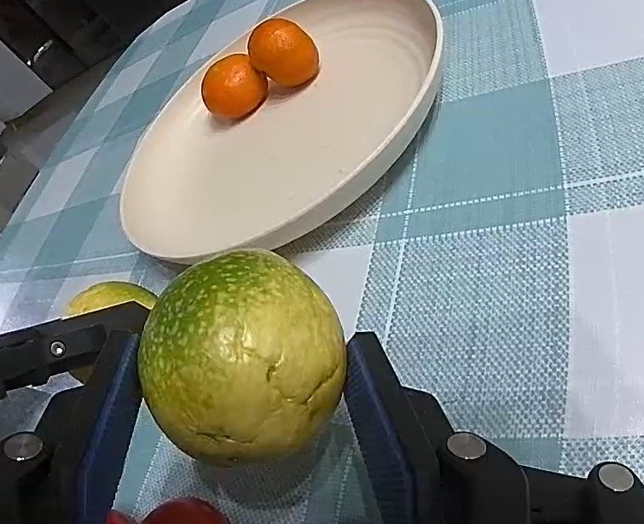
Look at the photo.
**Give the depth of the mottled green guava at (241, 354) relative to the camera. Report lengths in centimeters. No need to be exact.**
11 cm

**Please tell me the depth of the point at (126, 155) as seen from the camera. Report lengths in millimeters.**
445 mm

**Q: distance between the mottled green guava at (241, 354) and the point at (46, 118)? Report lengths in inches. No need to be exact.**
142 in

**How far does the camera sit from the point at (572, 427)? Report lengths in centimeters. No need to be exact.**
14 cm

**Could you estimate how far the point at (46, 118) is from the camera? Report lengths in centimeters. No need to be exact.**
306 cm

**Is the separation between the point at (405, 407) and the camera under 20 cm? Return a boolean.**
True

